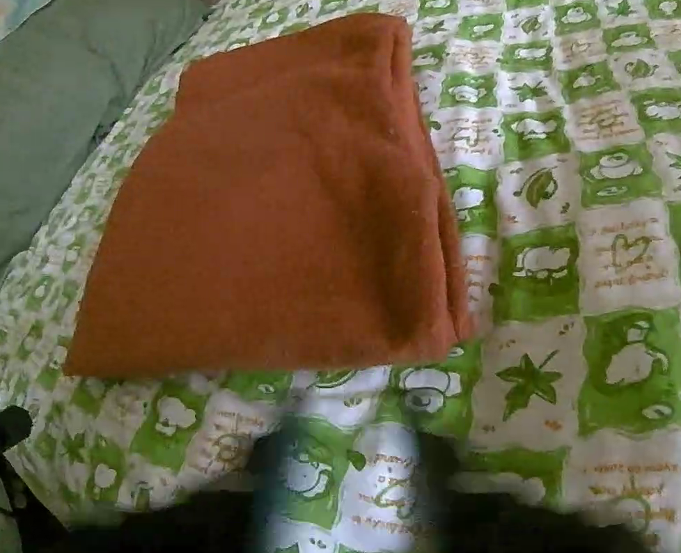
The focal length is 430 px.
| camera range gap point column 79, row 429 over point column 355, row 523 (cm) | 8.2 |
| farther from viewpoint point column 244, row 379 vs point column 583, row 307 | point column 244, row 379 |
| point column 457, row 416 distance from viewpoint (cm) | 15.1 |
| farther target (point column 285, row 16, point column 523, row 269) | point column 285, row 16 |
